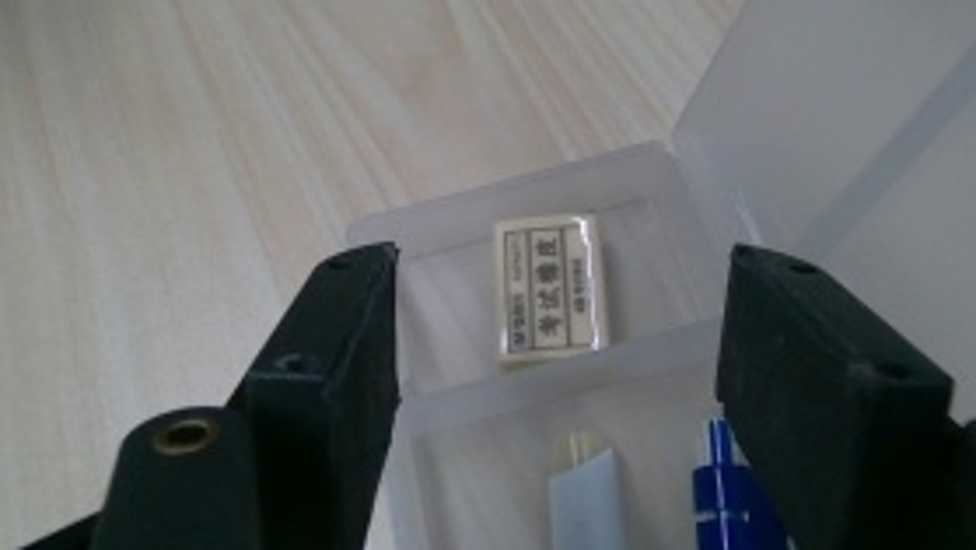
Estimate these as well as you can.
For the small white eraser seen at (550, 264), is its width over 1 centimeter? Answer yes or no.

Yes

